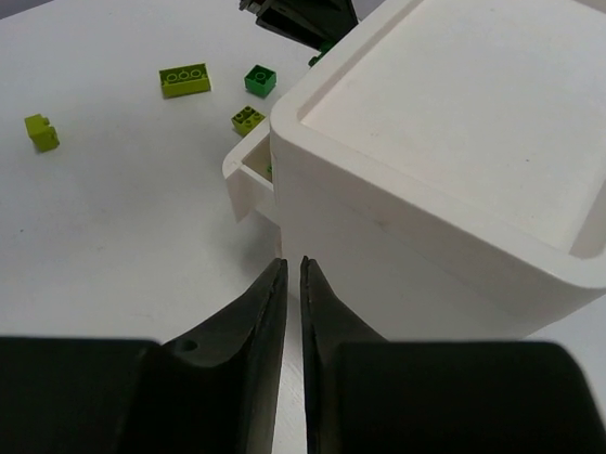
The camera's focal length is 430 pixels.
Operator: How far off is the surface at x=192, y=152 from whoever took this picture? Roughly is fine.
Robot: 0.54 meters
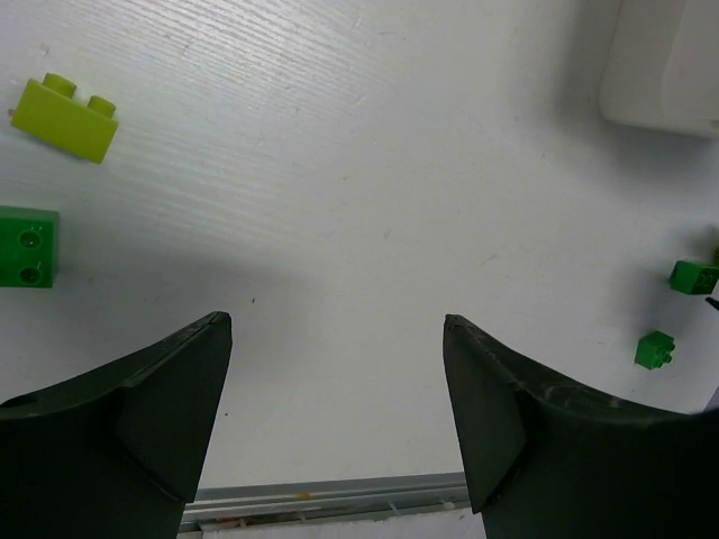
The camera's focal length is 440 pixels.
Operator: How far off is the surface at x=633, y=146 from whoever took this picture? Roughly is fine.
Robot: 0.37 meters
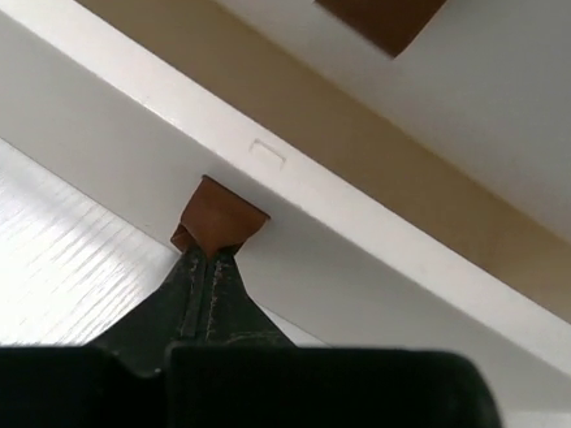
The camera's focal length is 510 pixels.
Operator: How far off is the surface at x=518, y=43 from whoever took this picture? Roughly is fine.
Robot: 0.11 meters
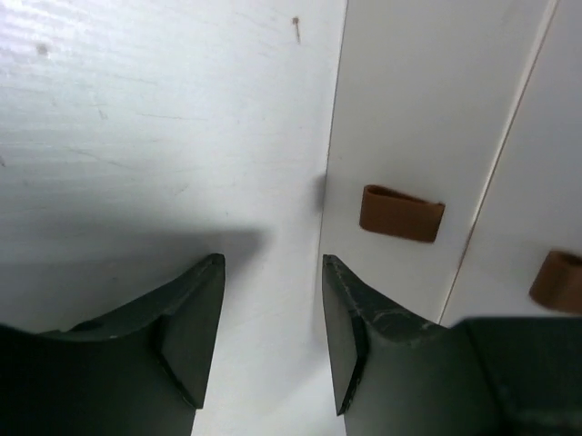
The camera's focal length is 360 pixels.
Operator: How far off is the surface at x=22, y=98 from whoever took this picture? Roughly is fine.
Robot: 0.08 meters
